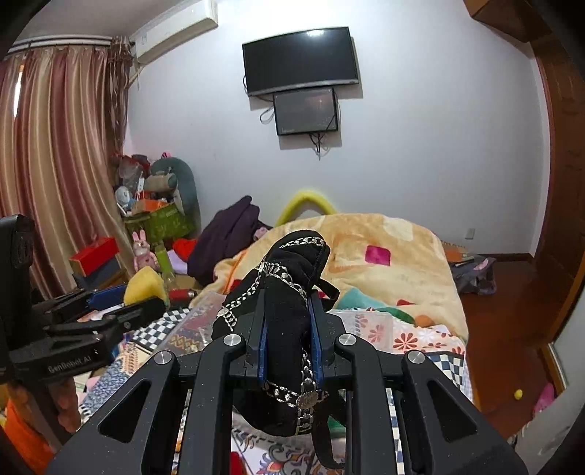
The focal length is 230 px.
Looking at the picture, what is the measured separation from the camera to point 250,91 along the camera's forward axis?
1.25 meters

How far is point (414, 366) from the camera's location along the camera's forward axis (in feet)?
0.19

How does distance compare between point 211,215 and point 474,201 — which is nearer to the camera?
point 474,201

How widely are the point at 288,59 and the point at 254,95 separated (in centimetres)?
34.9

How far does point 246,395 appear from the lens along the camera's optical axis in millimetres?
89

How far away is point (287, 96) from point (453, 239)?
156.5 centimetres

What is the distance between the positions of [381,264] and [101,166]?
2067 millimetres

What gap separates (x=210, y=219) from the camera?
6.034 ft

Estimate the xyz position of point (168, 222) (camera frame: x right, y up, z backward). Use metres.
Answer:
(-0.876, 0.150, -1.531)

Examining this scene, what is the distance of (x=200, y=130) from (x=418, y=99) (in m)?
1.59

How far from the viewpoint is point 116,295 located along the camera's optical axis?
0.564ft

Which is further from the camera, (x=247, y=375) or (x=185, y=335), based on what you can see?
(x=185, y=335)

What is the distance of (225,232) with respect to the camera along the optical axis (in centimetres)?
91.3

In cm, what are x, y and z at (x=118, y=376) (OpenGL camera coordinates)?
(-27.6, -22.3, -24.6)

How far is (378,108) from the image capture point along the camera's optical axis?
1.17 meters

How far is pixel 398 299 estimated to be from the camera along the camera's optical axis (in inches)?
19.97

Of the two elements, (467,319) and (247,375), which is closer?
(247,375)
